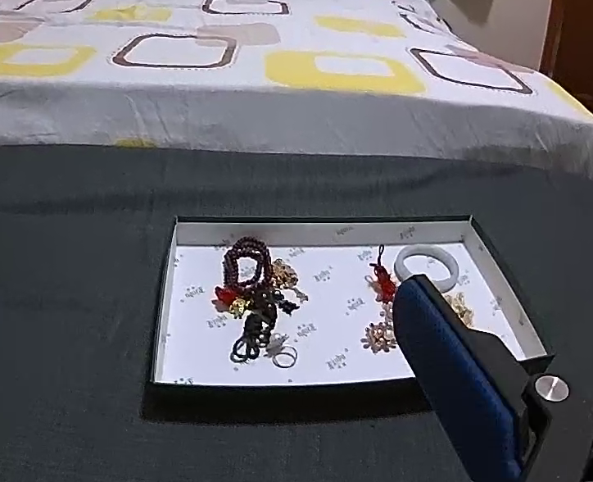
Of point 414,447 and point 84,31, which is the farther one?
point 84,31

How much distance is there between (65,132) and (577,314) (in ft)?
2.443

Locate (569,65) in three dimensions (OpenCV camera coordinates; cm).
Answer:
(143.2, -78.4, 218.8)

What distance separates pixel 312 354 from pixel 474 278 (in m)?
0.205

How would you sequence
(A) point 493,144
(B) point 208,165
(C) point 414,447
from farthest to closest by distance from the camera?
(A) point 493,144, (B) point 208,165, (C) point 414,447

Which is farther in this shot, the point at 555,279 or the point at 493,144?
the point at 493,144

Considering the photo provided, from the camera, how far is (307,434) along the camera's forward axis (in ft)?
1.176

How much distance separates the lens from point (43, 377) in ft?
1.171

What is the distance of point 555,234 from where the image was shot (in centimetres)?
61.1

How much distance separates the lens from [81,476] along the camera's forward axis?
0.980ft

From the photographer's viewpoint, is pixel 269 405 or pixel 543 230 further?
pixel 543 230

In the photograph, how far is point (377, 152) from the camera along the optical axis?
2.489ft

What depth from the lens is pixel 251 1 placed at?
1.312 metres

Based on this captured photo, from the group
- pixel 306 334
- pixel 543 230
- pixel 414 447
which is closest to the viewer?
pixel 414 447

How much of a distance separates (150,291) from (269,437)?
187 mm

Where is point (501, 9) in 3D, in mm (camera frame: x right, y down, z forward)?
(1005, -995, 2037)

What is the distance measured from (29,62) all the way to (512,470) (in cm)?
93.2

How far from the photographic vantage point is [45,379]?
14.01 inches

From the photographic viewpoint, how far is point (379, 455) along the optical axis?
1.145 feet

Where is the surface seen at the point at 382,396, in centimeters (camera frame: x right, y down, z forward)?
(6.9, 11.9, 37.2)

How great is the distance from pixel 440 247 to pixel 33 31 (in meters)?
0.963

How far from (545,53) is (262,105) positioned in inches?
81.12

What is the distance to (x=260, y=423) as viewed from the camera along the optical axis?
36.1 cm
